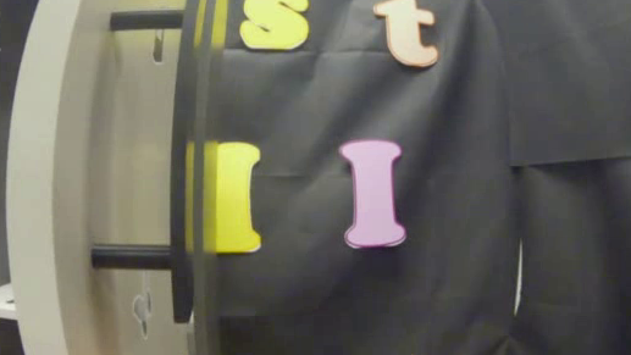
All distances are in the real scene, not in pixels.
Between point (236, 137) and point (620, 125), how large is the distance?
3.084ft

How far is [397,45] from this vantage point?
3.479 ft

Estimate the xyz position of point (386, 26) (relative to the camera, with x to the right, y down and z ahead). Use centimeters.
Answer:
(21.2, -51.2, 107.5)

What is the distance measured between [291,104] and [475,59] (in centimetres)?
58.4

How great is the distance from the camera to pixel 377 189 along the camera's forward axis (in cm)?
98.4

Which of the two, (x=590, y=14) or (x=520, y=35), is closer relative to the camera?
(x=590, y=14)

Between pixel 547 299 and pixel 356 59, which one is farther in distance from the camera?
pixel 356 59

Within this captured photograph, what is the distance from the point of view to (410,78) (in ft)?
3.47

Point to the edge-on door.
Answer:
(87, 136)

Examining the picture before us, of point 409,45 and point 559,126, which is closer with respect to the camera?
point 559,126

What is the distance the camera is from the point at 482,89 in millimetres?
1052

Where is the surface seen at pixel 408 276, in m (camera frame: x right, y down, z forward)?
(0.245, 0.288, 0.971)

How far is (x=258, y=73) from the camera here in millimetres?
994

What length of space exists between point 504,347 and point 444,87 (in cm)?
86.2

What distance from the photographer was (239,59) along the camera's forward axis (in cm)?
98.9

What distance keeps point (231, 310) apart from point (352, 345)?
0.34 meters

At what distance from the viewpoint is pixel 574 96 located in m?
0.81

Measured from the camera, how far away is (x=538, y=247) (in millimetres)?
902
